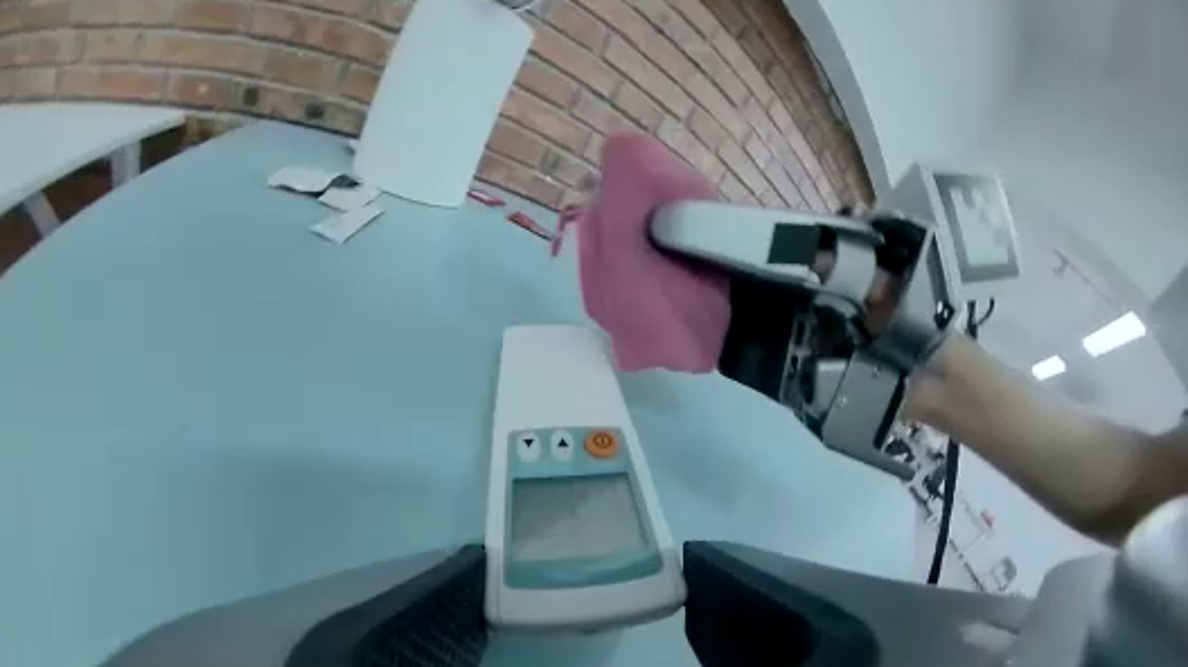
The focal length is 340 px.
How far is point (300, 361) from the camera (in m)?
0.117
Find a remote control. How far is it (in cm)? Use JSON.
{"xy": [562, 487], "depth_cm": 10.1}
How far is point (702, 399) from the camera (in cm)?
28.1
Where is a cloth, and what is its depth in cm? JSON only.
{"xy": [641, 253], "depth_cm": 16.3}
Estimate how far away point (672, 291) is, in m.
0.165
